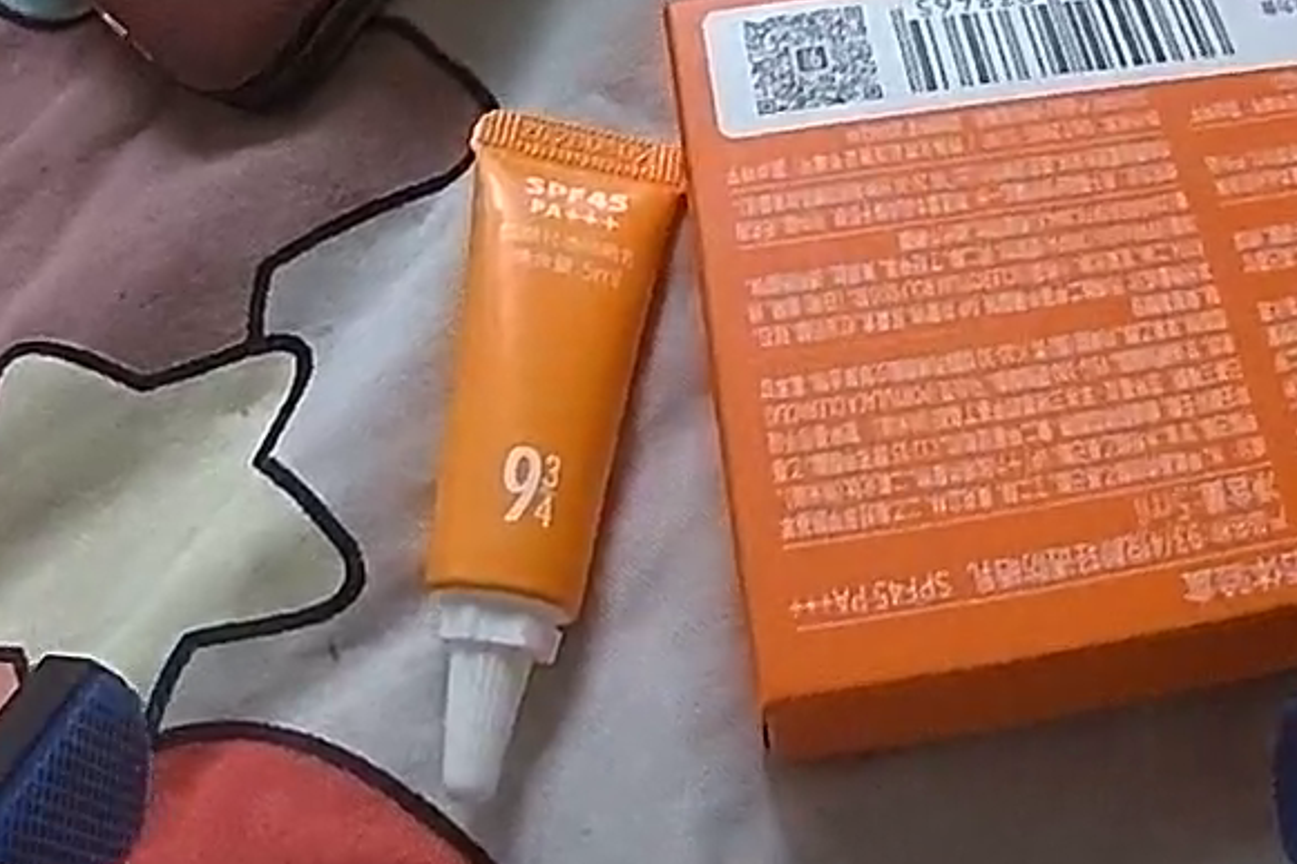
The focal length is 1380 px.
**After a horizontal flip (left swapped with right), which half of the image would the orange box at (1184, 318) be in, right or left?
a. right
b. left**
b

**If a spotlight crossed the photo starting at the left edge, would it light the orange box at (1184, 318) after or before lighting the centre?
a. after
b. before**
a

